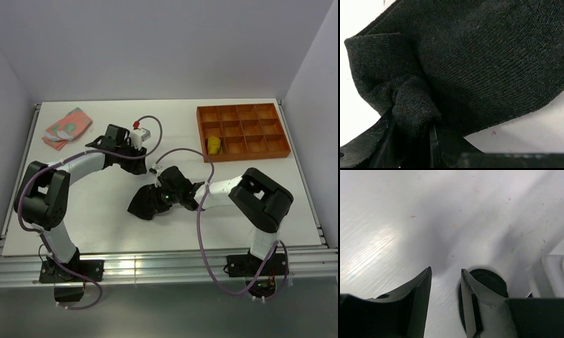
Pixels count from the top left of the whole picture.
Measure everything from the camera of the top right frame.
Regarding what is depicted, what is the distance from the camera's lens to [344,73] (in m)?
0.204

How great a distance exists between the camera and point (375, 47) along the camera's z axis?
13.4 cm

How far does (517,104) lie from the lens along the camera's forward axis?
119 mm

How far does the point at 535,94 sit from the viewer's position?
114 millimetres

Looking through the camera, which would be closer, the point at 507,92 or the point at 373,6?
the point at 507,92

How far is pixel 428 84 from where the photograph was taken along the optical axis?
14.1 centimetres

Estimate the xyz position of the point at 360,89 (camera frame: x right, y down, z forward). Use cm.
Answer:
(-5.4, 0.3, 14.2)

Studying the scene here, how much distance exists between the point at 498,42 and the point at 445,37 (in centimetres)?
2.9

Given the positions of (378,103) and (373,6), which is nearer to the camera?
(378,103)

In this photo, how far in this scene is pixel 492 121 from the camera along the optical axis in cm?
12.9

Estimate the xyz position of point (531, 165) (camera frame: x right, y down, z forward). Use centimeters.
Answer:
(1.0, 1.1, 3.4)

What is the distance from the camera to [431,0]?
0.421 feet

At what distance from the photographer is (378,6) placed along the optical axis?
16.5 centimetres

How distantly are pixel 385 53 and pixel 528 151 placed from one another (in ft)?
0.298

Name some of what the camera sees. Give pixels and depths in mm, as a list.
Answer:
- black sock [501, 35]: 114 mm

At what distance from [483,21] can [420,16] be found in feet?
0.122

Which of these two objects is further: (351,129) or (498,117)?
(351,129)

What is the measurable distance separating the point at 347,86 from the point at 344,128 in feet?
0.141
